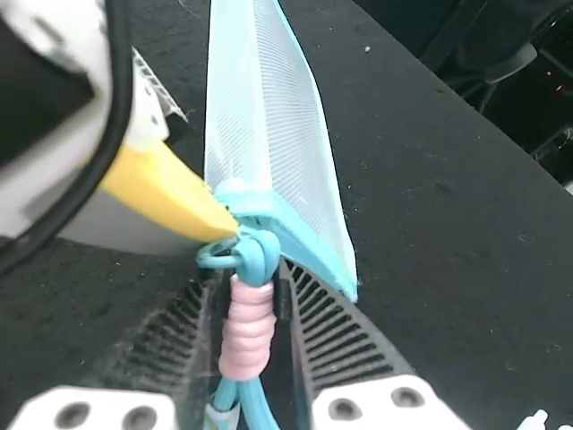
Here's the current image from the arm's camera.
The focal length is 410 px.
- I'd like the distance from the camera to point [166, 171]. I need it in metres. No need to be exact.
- Around 0.09 metres
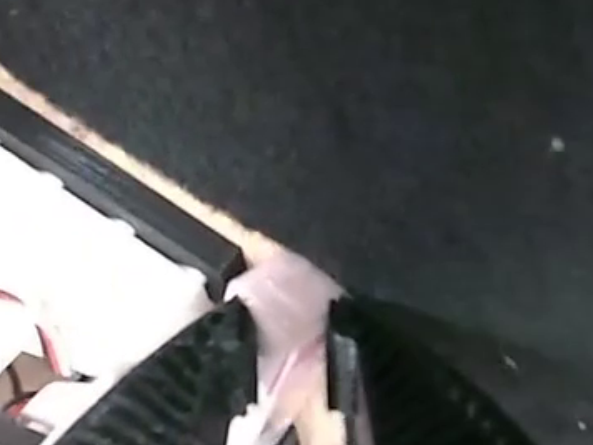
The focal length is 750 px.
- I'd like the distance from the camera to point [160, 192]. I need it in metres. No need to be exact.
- Around 0.14 metres
